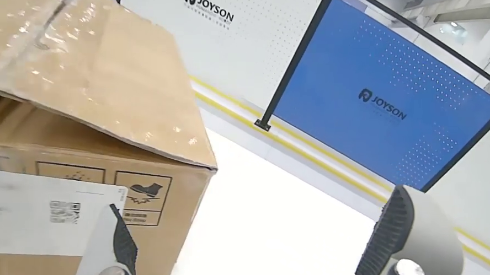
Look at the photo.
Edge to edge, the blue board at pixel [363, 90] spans 0.960 m.
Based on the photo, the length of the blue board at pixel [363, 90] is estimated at 1.408 m.
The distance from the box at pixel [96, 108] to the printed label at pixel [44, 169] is 0.047 m.
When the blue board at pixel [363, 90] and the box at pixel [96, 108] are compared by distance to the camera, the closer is the box.
